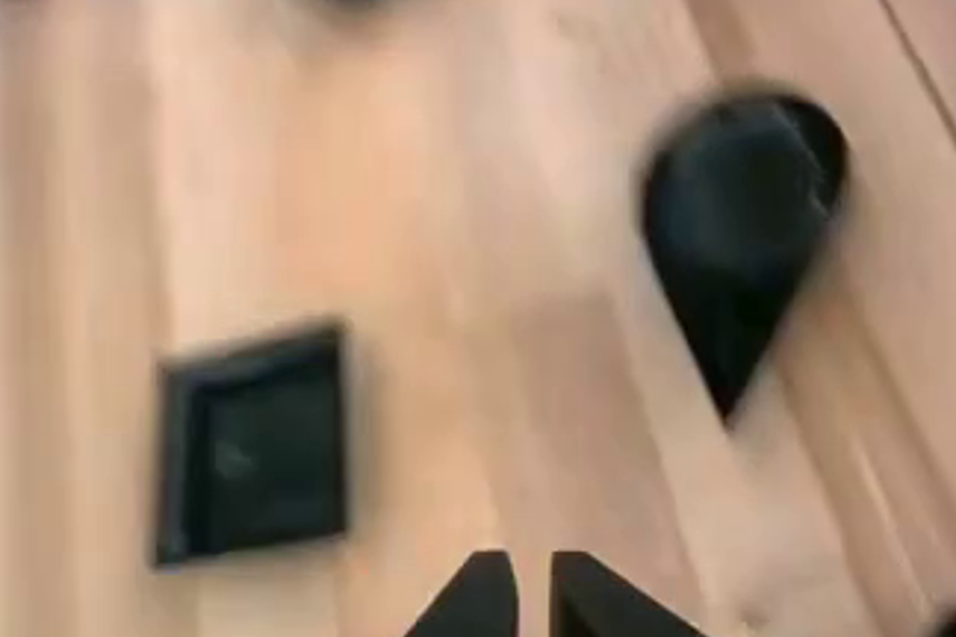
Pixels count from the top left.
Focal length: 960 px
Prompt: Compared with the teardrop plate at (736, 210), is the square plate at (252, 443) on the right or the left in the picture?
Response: left

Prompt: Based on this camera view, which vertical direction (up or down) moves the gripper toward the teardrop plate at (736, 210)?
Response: up

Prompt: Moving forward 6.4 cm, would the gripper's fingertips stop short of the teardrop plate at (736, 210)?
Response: yes

